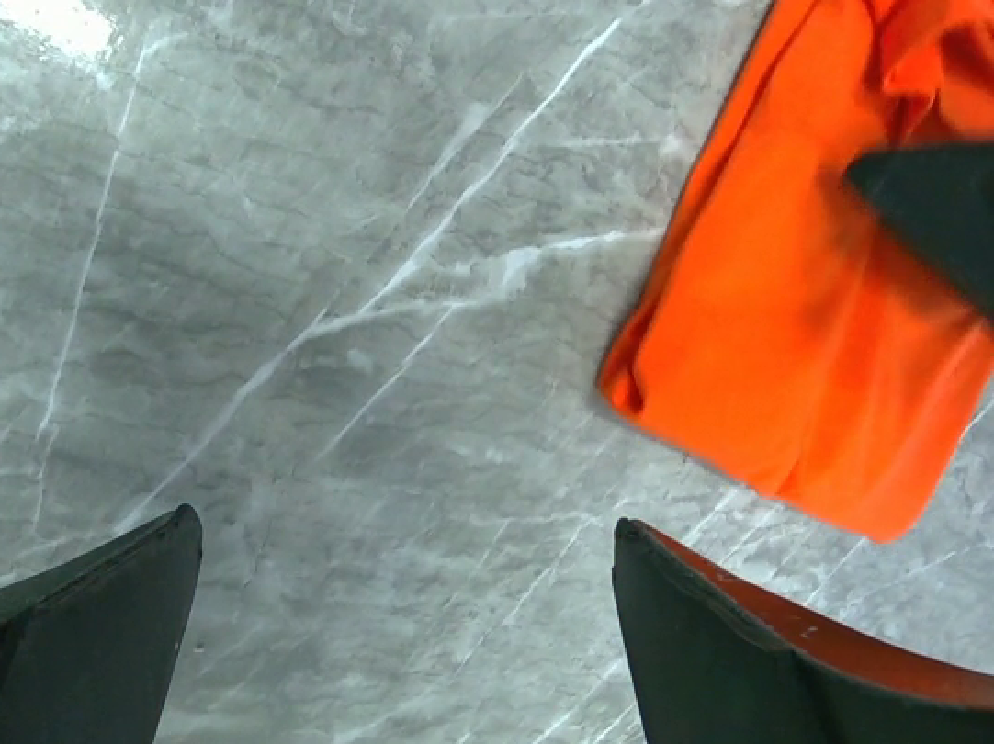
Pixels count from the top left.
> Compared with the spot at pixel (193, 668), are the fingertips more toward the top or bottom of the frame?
top
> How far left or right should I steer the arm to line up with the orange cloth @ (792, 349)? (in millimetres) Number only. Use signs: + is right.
+132
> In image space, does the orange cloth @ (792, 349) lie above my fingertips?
yes
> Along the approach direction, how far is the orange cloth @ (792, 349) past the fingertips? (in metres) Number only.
0.108
